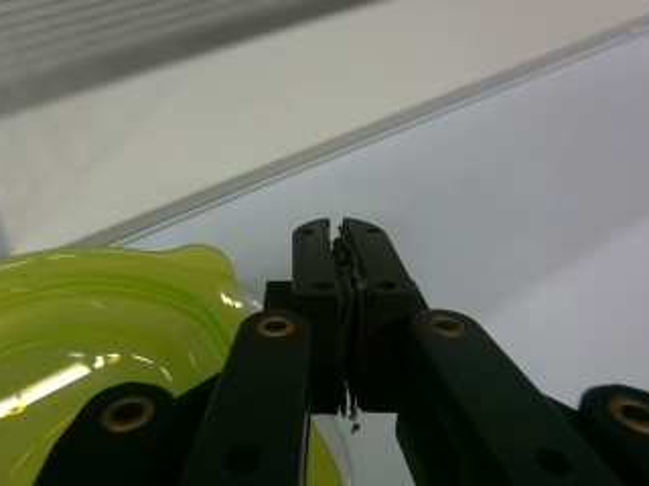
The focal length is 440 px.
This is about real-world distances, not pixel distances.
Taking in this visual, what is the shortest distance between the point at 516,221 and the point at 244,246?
4.50 inches

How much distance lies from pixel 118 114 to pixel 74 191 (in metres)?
0.04

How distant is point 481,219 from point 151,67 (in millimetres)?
161

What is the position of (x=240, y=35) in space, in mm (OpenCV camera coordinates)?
(-41, -101, 212)

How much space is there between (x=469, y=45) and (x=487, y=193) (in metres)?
0.09

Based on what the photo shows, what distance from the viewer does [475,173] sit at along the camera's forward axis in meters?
0.20

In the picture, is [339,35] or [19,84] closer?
[19,84]

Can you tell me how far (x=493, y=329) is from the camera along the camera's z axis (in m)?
0.17

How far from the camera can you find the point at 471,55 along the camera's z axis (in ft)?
0.73

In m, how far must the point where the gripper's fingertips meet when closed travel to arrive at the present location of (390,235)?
0.07

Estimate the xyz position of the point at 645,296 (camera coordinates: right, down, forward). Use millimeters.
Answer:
(126, 21, 180)

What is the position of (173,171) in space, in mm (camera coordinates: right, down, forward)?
(-59, -28, 169)

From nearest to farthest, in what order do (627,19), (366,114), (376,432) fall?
1. (376,432)
2. (366,114)
3. (627,19)

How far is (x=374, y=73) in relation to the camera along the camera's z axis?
20.9 cm

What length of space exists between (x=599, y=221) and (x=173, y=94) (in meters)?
0.19

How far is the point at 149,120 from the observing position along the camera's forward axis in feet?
0.59

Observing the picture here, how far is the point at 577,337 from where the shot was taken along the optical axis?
168mm

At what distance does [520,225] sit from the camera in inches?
7.49

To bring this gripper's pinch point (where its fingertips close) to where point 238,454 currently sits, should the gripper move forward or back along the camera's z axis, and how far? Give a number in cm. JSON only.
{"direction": "back", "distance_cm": 6.2}

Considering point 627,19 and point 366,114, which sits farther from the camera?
point 627,19

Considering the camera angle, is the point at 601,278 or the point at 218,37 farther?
the point at 218,37

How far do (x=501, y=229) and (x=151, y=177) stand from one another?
144 mm

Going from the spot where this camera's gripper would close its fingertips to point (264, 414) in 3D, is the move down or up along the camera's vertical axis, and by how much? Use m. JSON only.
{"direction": "down", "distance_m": 0.020}

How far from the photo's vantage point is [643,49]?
26.2 centimetres

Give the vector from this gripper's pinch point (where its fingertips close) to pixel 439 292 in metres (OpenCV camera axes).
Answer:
(0.041, 0.017, 0.058)

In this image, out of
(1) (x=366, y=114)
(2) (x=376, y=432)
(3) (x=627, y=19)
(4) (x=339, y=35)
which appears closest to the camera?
(2) (x=376, y=432)

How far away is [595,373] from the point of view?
161 millimetres
